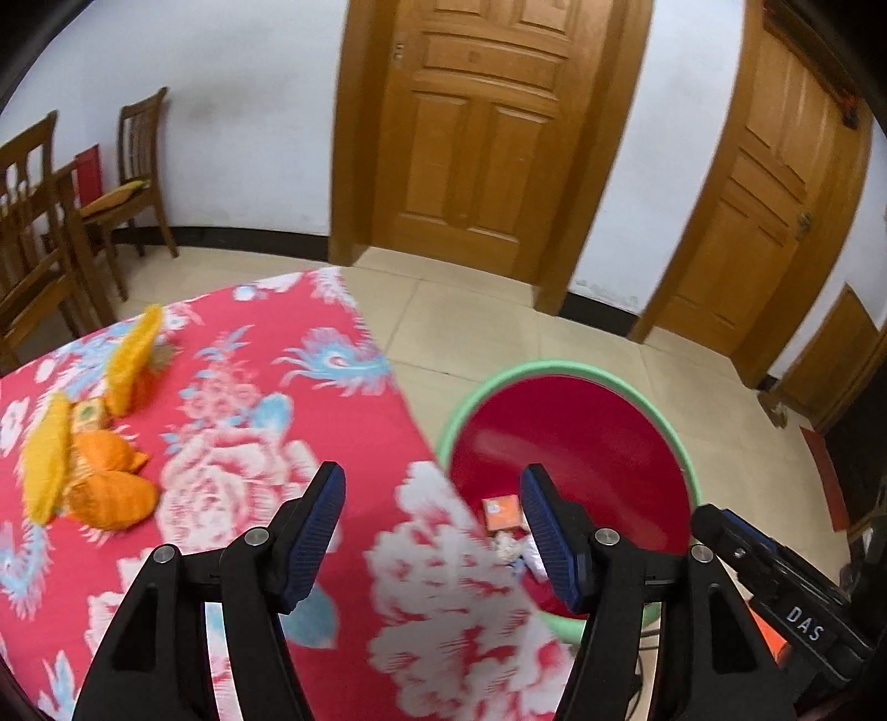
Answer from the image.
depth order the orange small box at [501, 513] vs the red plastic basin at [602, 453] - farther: the orange small box
